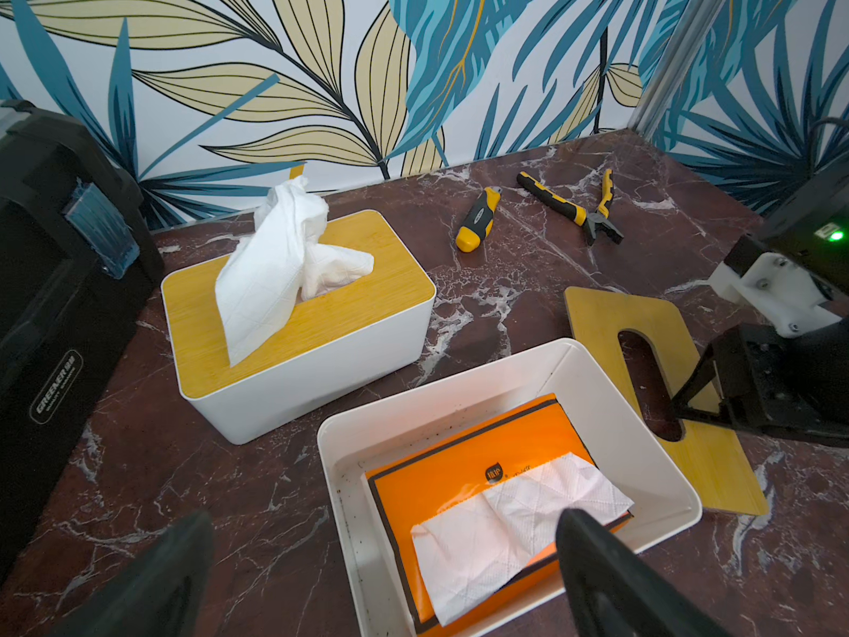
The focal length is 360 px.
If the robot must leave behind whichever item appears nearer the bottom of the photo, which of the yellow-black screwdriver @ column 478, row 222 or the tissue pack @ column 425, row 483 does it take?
the yellow-black screwdriver
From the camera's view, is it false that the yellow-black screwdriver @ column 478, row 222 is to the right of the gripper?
no
